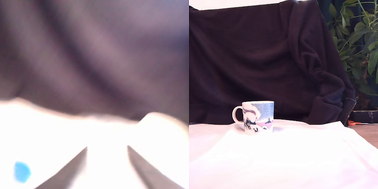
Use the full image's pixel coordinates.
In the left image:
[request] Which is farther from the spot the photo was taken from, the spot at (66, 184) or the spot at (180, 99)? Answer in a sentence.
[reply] The spot at (180, 99) lies farther out.
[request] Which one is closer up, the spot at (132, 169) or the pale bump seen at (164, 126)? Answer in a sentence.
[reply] The spot at (132, 169) is nearer the lens.
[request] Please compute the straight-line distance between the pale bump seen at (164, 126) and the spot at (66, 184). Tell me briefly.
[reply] About 40.8 cm apart.
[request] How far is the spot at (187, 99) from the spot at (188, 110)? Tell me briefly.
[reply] 2.4 cm or so.
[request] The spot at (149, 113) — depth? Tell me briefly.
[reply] Maybe 45.5 cm.
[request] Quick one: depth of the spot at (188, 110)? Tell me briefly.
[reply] Around 44.9 cm.
